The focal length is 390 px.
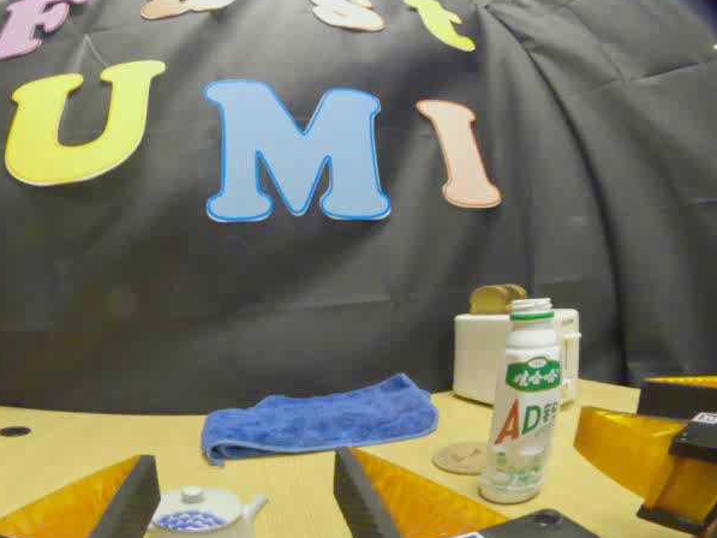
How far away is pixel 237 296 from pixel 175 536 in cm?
51.4

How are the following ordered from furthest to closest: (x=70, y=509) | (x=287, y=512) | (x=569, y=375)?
(x=569, y=375) > (x=287, y=512) > (x=70, y=509)

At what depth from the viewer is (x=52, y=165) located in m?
0.533

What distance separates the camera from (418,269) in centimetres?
75.2

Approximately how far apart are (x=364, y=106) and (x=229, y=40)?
0.347 m

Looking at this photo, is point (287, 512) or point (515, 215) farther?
point (515, 215)

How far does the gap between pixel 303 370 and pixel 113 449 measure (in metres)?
0.360

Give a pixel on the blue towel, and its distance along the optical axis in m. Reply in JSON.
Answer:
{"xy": [321, 416], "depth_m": 0.507}

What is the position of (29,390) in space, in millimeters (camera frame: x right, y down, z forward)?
(-596, 261, 495)

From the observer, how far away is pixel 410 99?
79.8 centimetres

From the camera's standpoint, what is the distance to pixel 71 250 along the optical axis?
0.541 metres

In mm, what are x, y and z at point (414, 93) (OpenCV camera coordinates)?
(158, -452, 806)

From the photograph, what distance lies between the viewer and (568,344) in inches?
21.15

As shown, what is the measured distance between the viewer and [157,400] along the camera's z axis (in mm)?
581

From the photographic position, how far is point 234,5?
2.373 ft

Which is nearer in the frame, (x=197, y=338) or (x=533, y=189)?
(x=197, y=338)

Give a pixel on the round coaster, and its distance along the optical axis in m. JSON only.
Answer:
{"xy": [461, 455], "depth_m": 0.394}

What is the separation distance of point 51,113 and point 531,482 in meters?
0.983

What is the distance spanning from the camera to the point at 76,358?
53.4 cm
